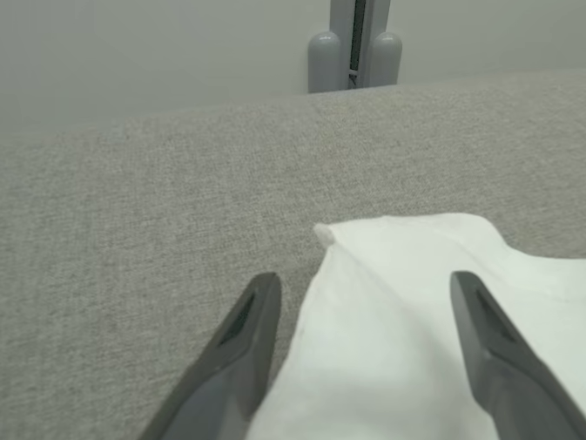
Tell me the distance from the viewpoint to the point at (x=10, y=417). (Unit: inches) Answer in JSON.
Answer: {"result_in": 4.6}
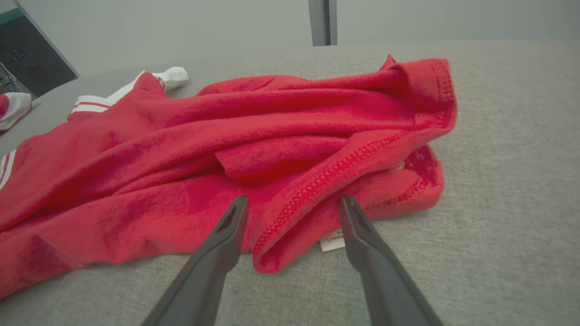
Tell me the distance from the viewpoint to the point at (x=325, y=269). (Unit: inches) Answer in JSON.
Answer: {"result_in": 4.3}
